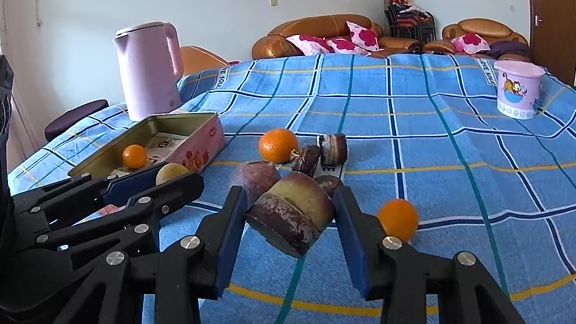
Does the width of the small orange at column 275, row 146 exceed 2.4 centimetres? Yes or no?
yes
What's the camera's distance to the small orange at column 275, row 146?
I'd say 29.5 centimetres.
